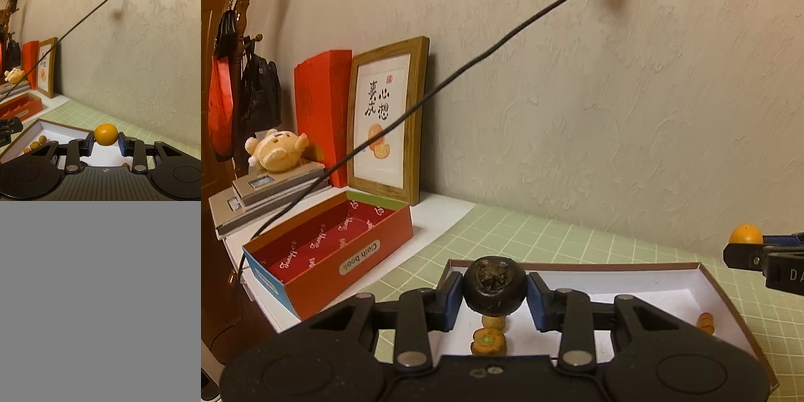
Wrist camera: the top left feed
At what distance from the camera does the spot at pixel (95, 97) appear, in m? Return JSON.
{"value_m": 0.521}
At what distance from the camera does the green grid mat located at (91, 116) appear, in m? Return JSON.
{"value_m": 0.450}
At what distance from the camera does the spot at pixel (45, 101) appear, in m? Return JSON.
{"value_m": 0.588}
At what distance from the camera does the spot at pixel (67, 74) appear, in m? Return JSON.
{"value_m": 0.599}
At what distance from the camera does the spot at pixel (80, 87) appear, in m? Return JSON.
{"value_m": 0.566}
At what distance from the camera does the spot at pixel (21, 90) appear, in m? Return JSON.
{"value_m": 0.714}
